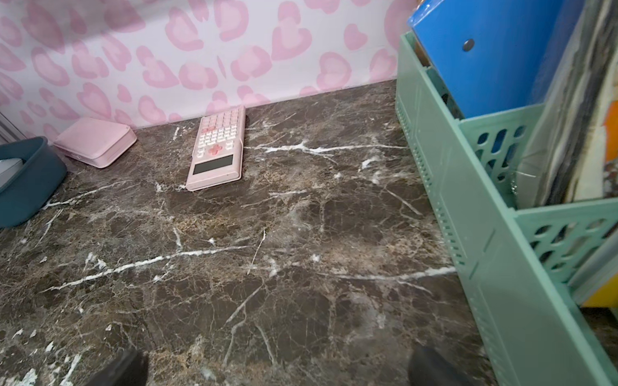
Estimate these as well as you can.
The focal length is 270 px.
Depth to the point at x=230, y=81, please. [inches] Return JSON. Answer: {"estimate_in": 20.0}
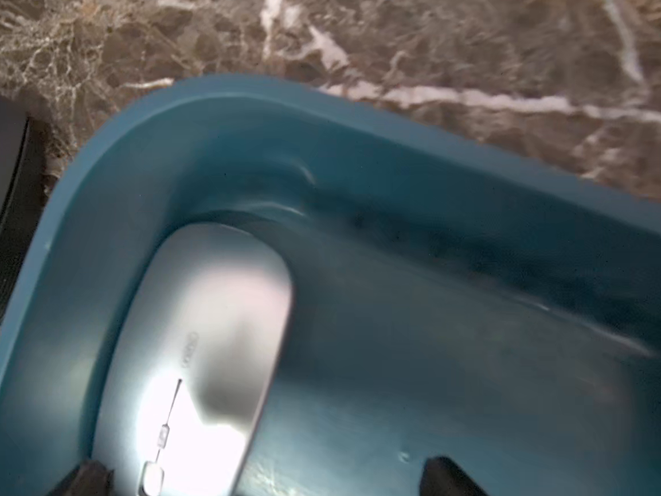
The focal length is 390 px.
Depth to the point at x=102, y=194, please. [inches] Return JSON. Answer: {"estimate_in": 3.8}
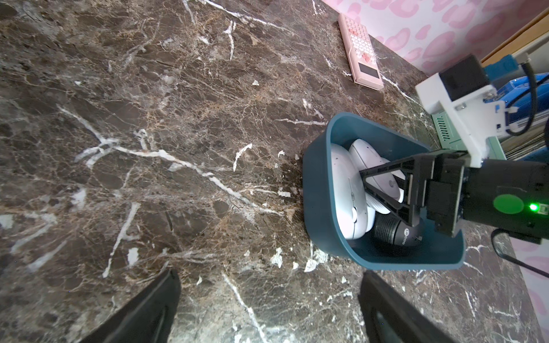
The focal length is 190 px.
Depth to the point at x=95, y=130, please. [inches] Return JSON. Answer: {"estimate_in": 6.8}
